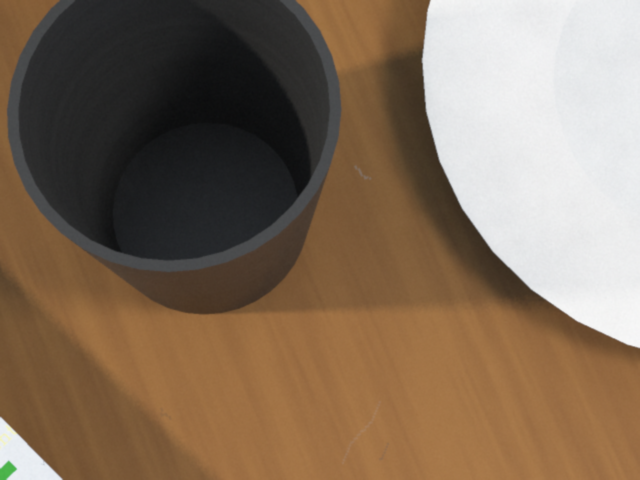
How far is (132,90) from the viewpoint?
723 millimetres

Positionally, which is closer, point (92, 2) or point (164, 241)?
point (92, 2)

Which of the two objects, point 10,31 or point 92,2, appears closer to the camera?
point 92,2

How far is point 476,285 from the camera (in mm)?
742

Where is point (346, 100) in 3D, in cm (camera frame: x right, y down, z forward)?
(0.8, -4.2, 75.9)

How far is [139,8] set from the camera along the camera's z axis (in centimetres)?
68.6

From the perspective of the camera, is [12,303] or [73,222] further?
[12,303]

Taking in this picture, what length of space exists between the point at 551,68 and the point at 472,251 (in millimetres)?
61

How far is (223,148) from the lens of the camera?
753 millimetres

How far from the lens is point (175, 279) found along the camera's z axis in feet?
2.164

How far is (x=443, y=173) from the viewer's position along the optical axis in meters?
0.752

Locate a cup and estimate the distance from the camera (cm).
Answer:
[178, 140], 75.4 cm

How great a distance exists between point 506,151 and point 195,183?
3.69 inches

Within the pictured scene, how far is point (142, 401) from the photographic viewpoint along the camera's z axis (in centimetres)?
73.7

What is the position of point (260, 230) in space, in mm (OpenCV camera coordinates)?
(-18, -3, 745)

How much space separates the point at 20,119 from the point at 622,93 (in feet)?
0.638

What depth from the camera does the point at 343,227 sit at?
748 millimetres

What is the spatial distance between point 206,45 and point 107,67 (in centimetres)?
2.9
